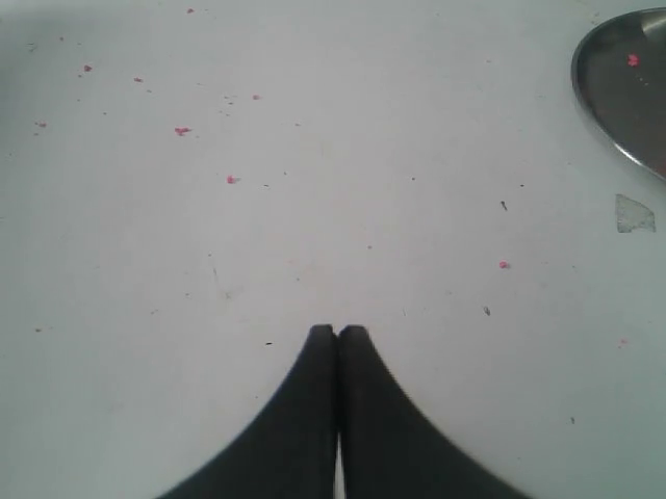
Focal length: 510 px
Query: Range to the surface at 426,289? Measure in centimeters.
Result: 25.3 cm
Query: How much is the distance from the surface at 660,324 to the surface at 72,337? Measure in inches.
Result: 10.6 in
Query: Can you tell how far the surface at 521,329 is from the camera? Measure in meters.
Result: 0.239 m
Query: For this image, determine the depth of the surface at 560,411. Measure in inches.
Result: 8.4 in
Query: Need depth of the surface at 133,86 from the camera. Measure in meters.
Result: 0.369 m
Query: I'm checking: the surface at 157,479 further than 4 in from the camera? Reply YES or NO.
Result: YES
